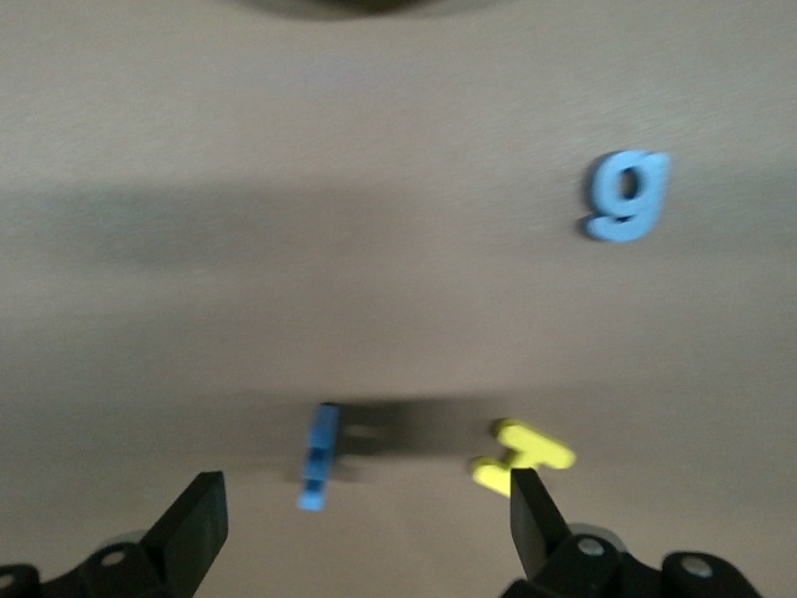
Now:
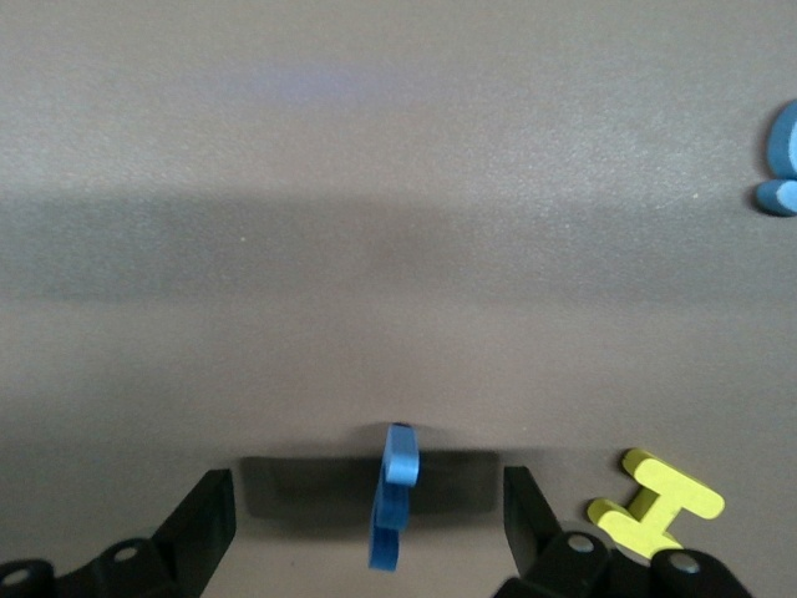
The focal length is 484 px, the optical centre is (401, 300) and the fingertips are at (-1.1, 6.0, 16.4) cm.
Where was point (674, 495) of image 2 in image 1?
[537, 451]
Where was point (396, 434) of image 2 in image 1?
[322, 411]
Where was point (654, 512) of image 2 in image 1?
[522, 464]
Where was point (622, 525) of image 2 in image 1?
[496, 474]
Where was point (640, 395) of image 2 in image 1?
[509, 374]
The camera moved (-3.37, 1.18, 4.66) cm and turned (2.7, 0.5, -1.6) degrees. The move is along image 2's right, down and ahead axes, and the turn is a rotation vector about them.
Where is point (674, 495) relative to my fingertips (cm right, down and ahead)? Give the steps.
Match in image 1: (537, 451)
Lens distortion: small
Corrected for the turn = (537, 451) rotated by (-2.7, -0.5, 1.6) degrees = (530, 480)
Shift in x = 530 − 674 = -144 px
Pixels from centre = 530 − 401 = 129 px
Depth = (focal length × move right − pixels from centre × move ahead) ÷ shift = (484 × (-3.37) − 129 × 4.66) ÷ (-144) = (-1631.08 − 601.14) ÷ (-144) = -2232.22 ÷ (-144) = 15.5 cm
Right of the camera ≈ 8.9 cm
Down from the camera ≈ 6.3 cm
From the fingertips = (right, down, depth) − fingertips = (8.9, 6.3, 15.5) − (-1.1, 6.0, 16.4) = (10.0, 0.3, -0.9) cm
If I closed now, would that point be between the fingertips? no
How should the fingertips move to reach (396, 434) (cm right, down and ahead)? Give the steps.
Match in image 1: (322, 411)
Lens distortion: small
Corrected for the turn = (322, 411) rotated by (-2.7, -0.5, 1.6) degrees = (313, 433)
Shift in x = 313 − 396 = -83 px
Pixels from centre = 313 − 401 = -88 px
Depth = (focal length × move right − pixels from centre × move ahead) ÷ shift = (484 × (-3.37) − (-88) × 4.66) ÷ (-83) = (-1631.08 − (-410.08)) ÷ (-83) = -1221 ÷ (-83) = 14.7 cm
Right of the camera = (x − centre x) × depth ÷ focal length = (396 − 401) × 14.7 ÷ 484 = -0.2 cm
Down from the camera = (y − centre y) × depth ÷ focal length = (434 − 300) × 14.7 ÷ 484 = 4.1 cm
From the fingertips = (right, down, depth) − fingertips = (-0.2, 4.1, 14.7) − (-1.1, 6.0, 16.4) = (0.9, -1.9, -1.7) cm
If I closed now, would that point be between the fingertips? no
